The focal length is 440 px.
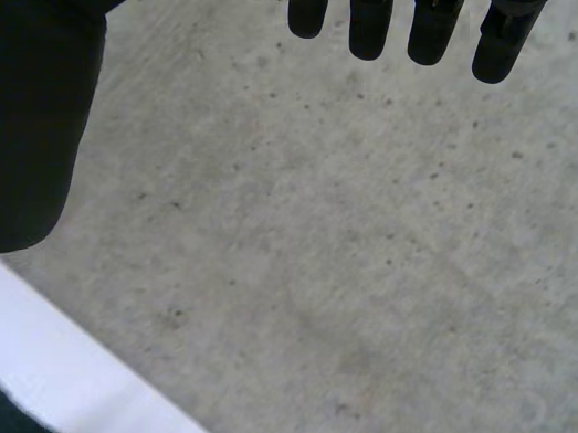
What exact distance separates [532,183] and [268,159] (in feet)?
0.964

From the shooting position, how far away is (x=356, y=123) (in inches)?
19.06

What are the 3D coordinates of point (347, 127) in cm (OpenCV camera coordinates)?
(6.5, -9.9, 48.4)

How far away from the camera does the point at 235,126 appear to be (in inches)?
19.06

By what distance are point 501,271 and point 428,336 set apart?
0.107 meters

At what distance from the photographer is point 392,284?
0.474 metres

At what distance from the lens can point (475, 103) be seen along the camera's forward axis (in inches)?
19.10

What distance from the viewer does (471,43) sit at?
0.490 meters

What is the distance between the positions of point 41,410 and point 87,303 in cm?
14.2

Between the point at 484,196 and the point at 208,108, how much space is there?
32.1cm

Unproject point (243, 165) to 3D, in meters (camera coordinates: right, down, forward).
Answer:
(-0.050, -0.057, 0.482)

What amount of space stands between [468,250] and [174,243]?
321mm

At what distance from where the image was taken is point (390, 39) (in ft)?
1.606

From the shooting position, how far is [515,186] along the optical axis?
0.479m

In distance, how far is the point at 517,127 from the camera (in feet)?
1.585

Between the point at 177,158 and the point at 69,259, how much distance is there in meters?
0.162

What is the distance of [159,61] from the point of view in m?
0.489

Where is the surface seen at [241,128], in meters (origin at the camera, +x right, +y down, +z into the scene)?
(-0.053, -0.098, 0.484)
